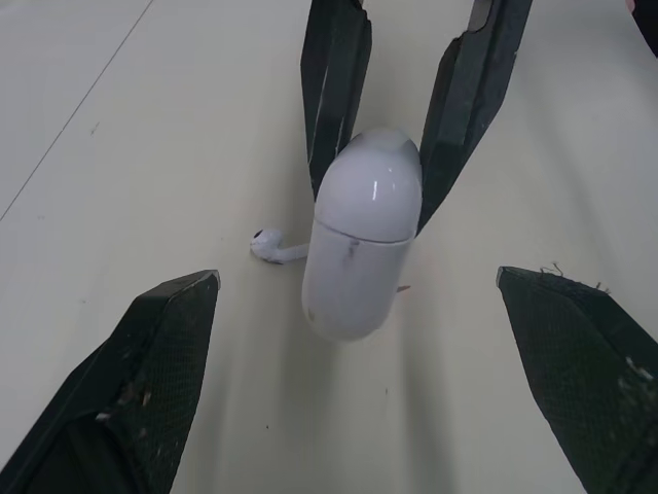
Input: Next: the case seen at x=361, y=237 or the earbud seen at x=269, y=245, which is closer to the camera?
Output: The case, I think.
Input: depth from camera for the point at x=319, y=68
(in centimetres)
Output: Maybe 10 centimetres.
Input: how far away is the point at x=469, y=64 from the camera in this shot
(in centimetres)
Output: About 9 centimetres from the camera.
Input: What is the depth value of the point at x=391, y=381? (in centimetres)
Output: I'd say 17 centimetres.
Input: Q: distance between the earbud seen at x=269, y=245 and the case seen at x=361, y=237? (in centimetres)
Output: roughly 13 centimetres
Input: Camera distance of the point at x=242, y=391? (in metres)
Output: Roughly 0.17 metres.
